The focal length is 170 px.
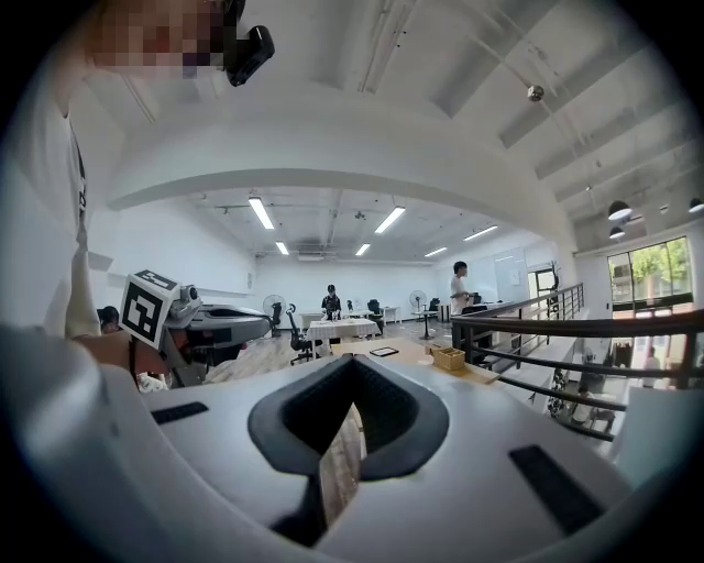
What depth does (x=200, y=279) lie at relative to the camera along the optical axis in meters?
3.10

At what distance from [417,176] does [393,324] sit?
6612 mm

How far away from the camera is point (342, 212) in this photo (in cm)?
445.3

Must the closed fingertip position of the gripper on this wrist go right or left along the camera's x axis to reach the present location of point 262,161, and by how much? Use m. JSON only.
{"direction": "left", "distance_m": 0.716}

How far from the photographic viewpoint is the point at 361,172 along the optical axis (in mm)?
1226

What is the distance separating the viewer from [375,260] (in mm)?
6881

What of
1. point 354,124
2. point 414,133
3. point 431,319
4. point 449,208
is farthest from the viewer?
point 431,319

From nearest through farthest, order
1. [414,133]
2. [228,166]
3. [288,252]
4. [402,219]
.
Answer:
[228,166]
[414,133]
[402,219]
[288,252]

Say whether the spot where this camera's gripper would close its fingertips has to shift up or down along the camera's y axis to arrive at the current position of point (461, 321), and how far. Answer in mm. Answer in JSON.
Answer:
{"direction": "down", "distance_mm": 336}

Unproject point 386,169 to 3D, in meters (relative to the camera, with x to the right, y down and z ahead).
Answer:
(0.280, -0.924, 1.281)

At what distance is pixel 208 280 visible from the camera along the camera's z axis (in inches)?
134.63

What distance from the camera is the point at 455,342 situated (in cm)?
137.3

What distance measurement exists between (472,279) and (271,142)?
7095mm

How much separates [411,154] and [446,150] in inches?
22.80

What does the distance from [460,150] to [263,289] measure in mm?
7245

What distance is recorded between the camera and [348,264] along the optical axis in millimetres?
6919

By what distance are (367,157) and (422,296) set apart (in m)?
6.86

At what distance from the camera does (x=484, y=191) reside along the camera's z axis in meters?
1.58

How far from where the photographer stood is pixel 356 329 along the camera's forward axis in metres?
3.11

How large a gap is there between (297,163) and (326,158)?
23.2cm

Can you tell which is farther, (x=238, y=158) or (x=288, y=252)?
(x=288, y=252)

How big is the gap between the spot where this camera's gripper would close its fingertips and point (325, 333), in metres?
3.11

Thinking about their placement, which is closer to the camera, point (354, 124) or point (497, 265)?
point (354, 124)

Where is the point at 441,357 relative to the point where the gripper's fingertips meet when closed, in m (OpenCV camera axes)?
(0.617, 0.513, 0.912)

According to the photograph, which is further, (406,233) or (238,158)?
(406,233)

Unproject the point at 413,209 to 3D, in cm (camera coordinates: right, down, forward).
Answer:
(170.9, -196.2, 450.2)

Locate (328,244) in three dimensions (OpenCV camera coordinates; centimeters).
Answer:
(-105.2, -131.5, 666.2)
